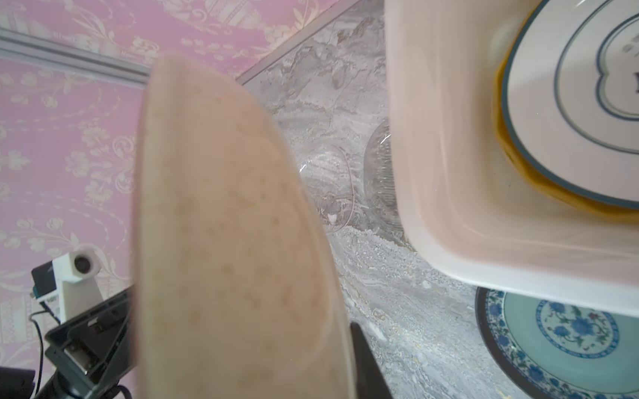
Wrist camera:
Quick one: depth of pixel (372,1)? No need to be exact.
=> 37 cm or so.
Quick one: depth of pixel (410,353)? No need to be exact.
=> 35 cm or so.
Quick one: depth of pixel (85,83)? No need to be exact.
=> 56 cm or so.
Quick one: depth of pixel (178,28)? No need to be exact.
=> 48 cm or so.
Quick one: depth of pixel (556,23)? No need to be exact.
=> 19 cm or so.
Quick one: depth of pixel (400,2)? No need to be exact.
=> 15 cm or so.
